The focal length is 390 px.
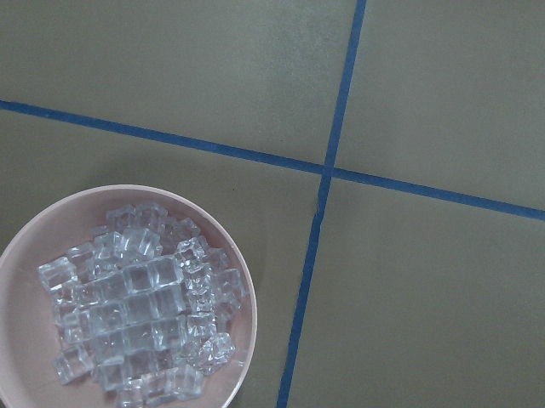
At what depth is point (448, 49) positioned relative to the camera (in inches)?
16.35

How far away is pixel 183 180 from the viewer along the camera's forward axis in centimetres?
39.8

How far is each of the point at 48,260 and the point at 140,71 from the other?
0.205 m

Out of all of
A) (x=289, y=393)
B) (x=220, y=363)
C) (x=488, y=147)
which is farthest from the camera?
(x=488, y=147)

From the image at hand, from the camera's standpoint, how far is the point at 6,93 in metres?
0.401

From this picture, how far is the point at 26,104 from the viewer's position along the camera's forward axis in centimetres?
40.1

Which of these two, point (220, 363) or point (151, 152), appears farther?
point (151, 152)

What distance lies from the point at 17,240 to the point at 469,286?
0.406 meters

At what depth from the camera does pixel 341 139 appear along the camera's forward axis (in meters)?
0.405

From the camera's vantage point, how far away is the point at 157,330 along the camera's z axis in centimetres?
32.8

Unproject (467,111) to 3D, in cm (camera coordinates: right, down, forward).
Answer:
(20.3, -9.5, 41.0)

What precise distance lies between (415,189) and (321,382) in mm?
215

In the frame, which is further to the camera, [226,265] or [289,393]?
[289,393]

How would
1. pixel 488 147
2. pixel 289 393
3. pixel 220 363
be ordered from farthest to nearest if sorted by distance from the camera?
pixel 488 147
pixel 289 393
pixel 220 363

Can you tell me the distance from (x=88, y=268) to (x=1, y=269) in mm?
64

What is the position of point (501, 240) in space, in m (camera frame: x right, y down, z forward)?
(0.231, 0.038, 0.400)

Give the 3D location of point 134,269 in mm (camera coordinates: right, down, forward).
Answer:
(-116, 56, 328)

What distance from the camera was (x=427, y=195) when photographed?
40.2 centimetres

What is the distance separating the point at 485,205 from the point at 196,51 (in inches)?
13.30

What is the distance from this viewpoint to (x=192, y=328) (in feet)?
1.097

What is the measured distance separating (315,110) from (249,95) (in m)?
0.070

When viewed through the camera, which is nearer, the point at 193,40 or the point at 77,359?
the point at 77,359

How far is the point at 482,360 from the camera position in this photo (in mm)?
389
